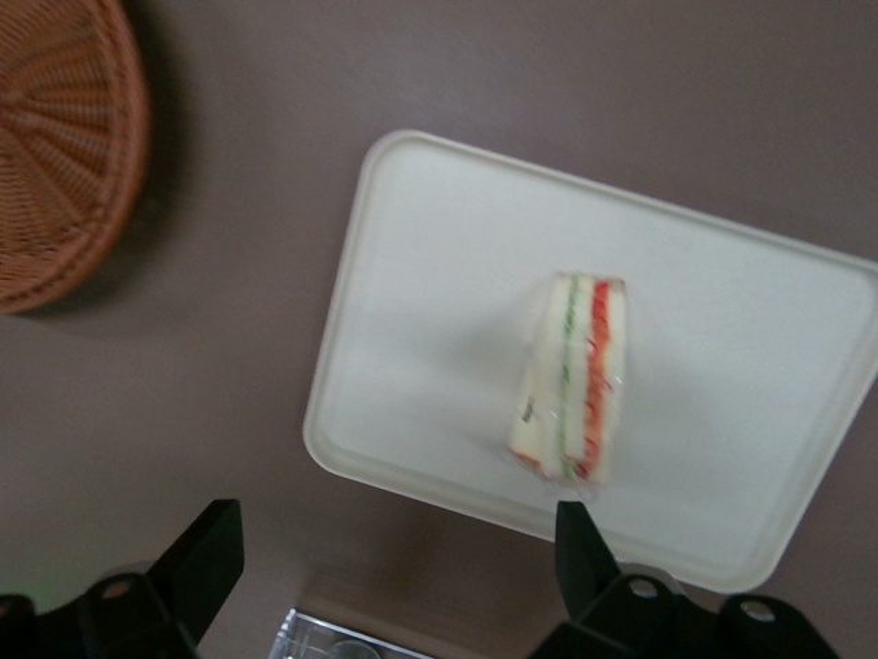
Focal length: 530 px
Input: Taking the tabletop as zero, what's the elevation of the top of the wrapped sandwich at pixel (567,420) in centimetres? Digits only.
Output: 7
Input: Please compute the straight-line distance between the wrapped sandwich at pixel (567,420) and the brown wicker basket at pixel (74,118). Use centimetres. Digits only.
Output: 40
